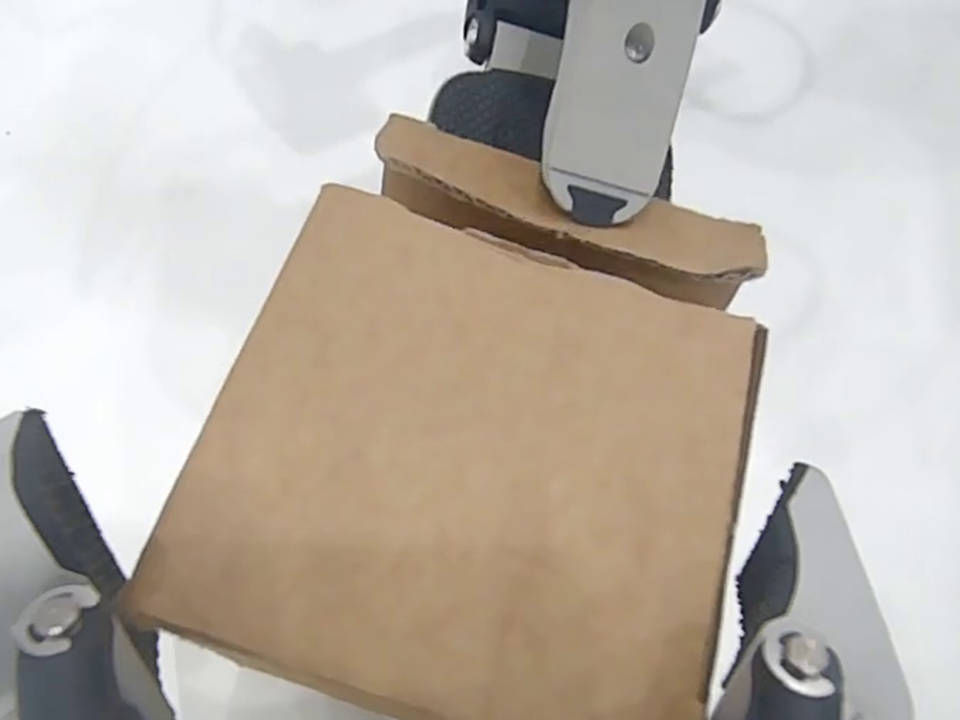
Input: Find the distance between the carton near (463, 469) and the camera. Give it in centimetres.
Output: Around 10.8 cm.
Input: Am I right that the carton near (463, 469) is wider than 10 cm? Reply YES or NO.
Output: NO
